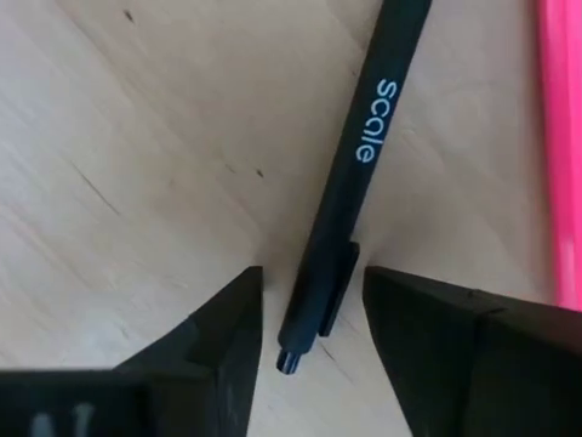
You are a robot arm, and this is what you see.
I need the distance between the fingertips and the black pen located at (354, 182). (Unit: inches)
1.3 inches
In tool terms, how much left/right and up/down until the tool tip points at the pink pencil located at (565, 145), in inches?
Right 2.0 inches, up 1.6 inches
